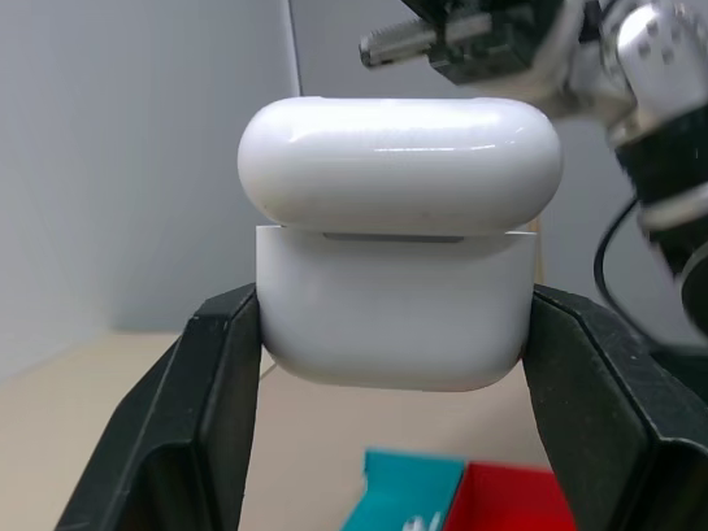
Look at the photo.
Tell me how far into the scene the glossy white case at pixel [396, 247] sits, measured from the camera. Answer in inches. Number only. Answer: 3.4
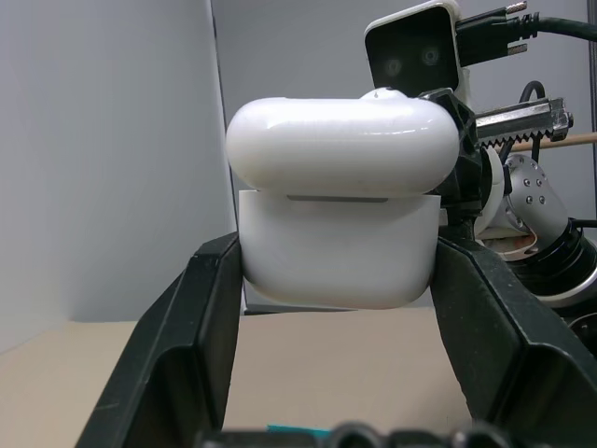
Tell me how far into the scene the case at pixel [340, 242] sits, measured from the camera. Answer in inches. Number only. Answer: 3.5
